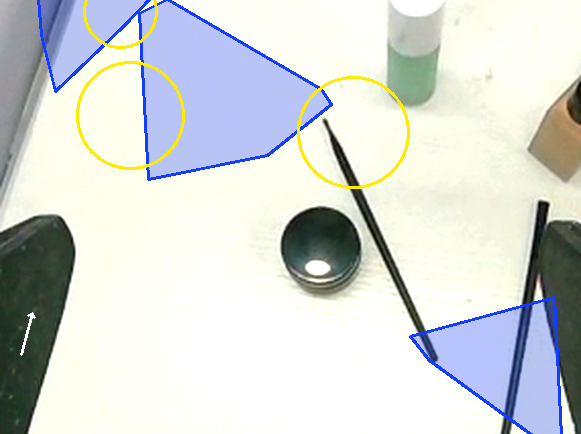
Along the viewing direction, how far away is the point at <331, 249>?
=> 45.0 centimeters
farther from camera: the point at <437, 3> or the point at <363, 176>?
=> the point at <363, 176>
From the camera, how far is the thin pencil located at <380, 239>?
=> 47.8 centimeters
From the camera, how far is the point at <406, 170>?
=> 49.0 centimeters
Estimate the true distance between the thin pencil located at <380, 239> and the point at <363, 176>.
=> 4.2 centimeters
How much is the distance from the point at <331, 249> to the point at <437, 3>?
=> 14.8 centimeters
